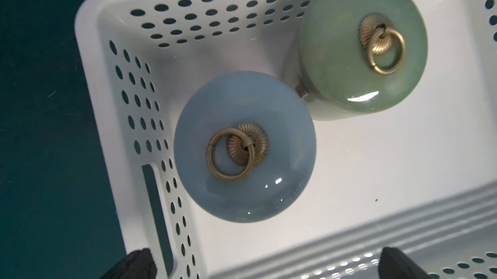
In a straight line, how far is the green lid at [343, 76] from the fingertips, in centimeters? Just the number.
9.0
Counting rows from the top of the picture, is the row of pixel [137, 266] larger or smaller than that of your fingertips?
larger
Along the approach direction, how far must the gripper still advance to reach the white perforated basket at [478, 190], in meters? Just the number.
0.115
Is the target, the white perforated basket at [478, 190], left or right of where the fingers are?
right
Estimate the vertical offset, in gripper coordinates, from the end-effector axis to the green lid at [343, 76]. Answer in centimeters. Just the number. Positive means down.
-4.8
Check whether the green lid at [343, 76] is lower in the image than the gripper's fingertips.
no
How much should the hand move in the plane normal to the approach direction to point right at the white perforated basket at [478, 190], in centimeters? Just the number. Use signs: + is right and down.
[20.8, 7.5]
